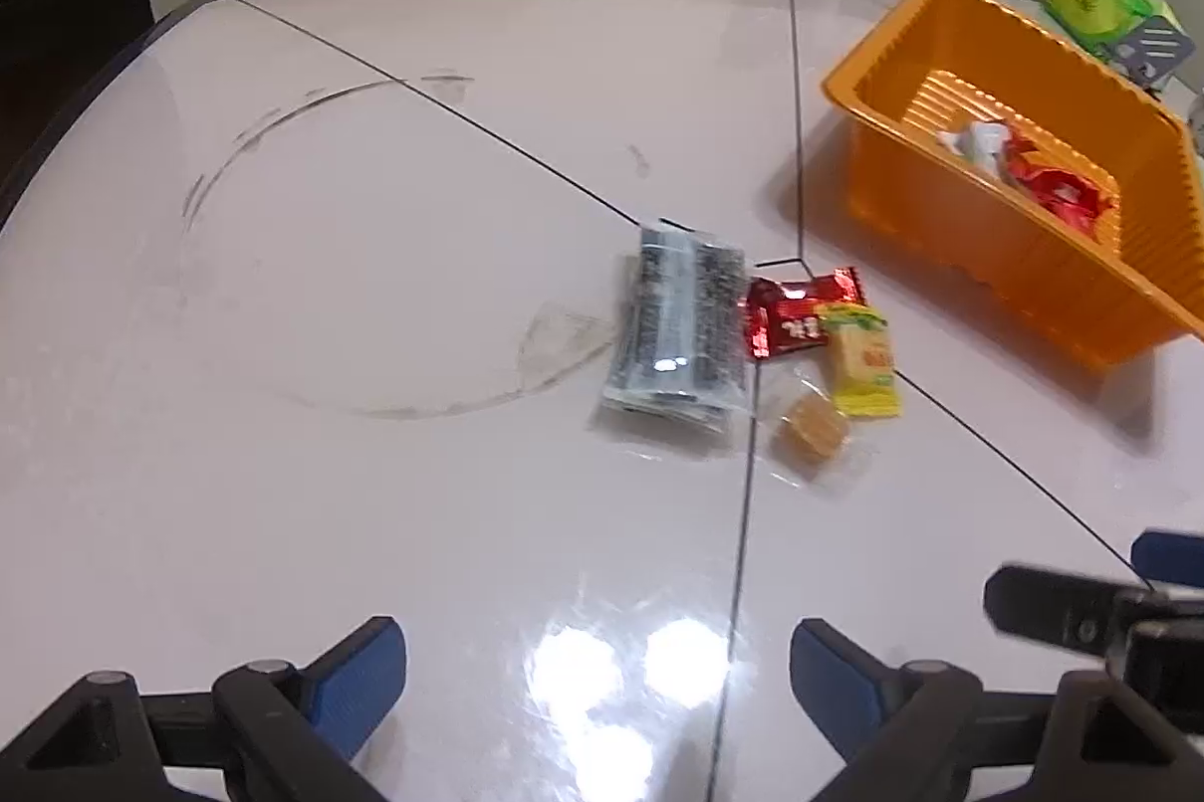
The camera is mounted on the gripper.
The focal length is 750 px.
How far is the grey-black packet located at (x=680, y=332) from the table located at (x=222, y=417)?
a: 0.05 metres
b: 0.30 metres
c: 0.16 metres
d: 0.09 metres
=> c
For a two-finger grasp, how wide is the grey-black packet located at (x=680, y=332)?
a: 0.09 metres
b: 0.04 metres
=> b
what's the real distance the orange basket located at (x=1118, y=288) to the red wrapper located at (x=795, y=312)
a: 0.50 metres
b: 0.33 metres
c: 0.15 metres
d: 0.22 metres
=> c
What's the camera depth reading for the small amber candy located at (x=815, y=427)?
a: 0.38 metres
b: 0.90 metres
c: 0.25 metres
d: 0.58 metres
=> c
